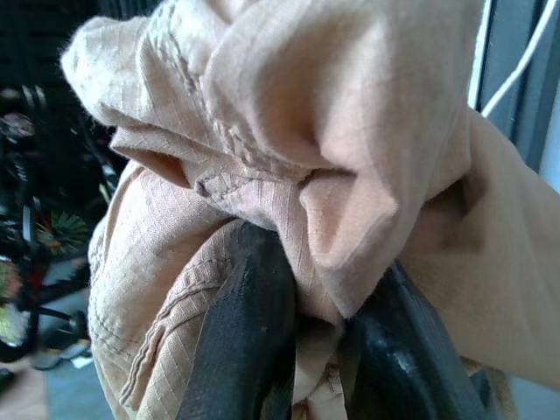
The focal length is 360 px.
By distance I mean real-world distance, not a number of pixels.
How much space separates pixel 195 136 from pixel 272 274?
1.12 inches

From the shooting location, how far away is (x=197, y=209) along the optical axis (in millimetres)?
89

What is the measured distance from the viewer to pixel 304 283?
0.064m

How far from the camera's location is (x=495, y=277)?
84mm

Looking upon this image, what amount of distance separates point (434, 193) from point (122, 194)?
0.093 metres

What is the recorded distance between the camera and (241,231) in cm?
7.9

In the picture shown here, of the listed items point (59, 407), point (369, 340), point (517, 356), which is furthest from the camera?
point (59, 407)

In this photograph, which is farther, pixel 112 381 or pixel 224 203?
pixel 112 381

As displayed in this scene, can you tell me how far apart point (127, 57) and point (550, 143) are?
2.056ft

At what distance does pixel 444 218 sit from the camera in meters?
0.088

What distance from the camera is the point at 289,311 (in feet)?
0.202

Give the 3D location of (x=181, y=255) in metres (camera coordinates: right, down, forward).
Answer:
(-0.027, 0.014, 0.099)

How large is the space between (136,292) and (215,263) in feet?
0.120

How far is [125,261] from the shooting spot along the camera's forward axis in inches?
4.19

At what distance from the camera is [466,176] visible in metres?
0.086

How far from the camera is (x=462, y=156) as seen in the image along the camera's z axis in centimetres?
7.9

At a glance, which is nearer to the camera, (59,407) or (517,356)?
(517,356)

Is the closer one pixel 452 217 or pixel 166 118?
pixel 166 118

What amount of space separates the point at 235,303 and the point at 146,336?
0.049 meters

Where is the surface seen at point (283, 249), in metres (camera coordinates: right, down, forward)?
(0.001, 0.009, 0.070)

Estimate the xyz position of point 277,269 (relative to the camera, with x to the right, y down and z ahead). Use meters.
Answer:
(0.000, 0.012, 0.066)

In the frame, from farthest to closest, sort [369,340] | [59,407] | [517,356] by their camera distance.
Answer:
[59,407], [517,356], [369,340]
